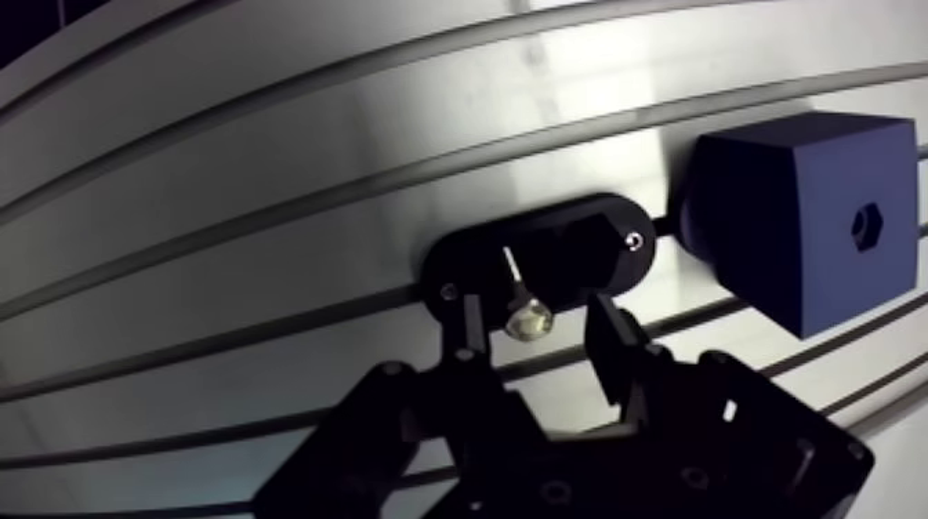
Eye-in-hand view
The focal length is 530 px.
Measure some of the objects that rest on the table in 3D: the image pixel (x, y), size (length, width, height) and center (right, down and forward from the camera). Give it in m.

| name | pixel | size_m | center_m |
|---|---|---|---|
| blue plastic block | [811, 220] | [0.089, 0.075, 0.072] | [0.144, -0.022, 0.194] |

